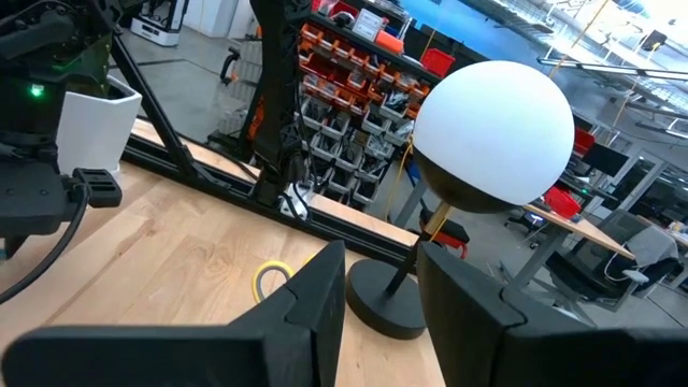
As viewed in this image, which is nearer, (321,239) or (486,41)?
(321,239)

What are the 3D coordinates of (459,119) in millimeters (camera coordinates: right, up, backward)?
(137, 91, -413)

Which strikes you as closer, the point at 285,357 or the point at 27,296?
the point at 285,357

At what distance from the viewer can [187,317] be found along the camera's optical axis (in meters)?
0.389

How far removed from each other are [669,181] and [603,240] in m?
3.422

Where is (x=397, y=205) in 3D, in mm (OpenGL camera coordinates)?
(458, -90, -3069)

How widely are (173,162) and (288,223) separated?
9.17 inches

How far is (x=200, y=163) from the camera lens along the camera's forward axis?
0.655 m

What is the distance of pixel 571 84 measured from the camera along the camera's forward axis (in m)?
4.642

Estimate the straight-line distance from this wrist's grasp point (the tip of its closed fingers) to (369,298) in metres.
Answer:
0.431

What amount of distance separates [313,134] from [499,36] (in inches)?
135.01

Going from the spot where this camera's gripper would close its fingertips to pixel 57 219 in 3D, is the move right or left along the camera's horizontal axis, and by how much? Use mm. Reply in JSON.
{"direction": "left", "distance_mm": 247}

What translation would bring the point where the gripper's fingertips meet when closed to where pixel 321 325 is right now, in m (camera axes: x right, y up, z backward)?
(-0.015, -0.005, 0.047)

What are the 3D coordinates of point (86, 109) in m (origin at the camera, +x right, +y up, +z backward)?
(-0.326, 0.109, -0.432)

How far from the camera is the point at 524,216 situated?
15.279 feet

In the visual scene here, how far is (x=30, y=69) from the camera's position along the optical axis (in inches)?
10.54

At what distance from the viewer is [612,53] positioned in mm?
4002

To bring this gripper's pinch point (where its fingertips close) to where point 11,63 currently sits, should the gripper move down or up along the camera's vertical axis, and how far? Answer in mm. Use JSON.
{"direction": "up", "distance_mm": 118}

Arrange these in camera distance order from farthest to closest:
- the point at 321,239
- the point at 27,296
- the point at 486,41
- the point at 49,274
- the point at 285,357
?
the point at 486,41, the point at 321,239, the point at 49,274, the point at 27,296, the point at 285,357

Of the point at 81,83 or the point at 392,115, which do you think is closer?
the point at 81,83

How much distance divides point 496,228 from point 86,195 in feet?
14.528

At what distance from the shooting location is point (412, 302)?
1.826 feet

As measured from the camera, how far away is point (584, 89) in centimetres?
464.6

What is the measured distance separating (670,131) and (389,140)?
184.79 inches

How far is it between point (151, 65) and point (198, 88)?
613 mm

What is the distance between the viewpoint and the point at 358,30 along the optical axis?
2.026 metres

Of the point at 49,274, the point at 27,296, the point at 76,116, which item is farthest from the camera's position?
the point at 76,116
